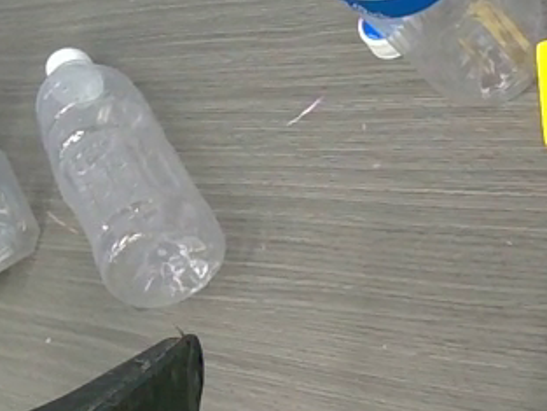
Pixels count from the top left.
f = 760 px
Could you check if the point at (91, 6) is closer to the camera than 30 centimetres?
no
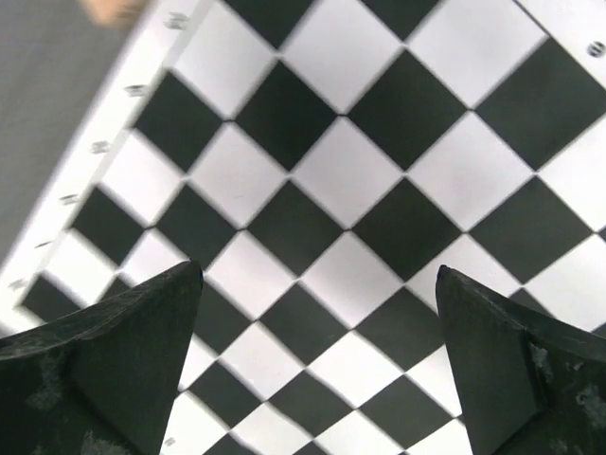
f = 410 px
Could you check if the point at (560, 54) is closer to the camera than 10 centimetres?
no
